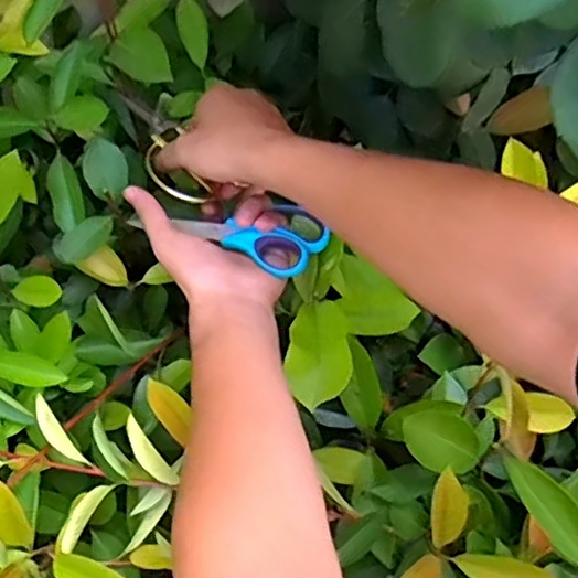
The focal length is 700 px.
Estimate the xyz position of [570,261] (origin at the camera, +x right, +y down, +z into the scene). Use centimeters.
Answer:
(13.0, -1.1, 34.4)

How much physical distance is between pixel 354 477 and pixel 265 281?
0.551 feet

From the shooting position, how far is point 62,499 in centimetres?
54.3

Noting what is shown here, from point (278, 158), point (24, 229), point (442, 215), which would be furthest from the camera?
point (24, 229)

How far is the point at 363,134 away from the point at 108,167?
0.893ft

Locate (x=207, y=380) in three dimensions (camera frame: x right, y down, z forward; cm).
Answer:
(-5.4, 6.1, 46.0)

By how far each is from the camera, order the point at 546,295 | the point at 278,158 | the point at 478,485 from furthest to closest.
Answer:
the point at 478,485 > the point at 278,158 > the point at 546,295

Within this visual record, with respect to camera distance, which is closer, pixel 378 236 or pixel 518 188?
pixel 518 188

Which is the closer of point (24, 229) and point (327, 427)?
point (327, 427)

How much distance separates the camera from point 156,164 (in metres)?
0.601

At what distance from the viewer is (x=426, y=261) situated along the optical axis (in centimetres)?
40.2

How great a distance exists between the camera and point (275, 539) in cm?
35.5

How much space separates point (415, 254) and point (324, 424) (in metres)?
0.281

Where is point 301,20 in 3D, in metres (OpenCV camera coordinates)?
(0.010, -0.266, 0.731)

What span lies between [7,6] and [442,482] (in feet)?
2.082

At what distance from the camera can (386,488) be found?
1.722 ft

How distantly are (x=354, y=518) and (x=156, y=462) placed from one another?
0.149 metres

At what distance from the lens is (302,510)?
1.237 ft

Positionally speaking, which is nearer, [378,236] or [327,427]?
[378,236]

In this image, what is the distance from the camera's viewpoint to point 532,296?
35.6cm

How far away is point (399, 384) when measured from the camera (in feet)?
2.339

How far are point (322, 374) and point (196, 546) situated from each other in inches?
6.58

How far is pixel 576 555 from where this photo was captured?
0.455 metres
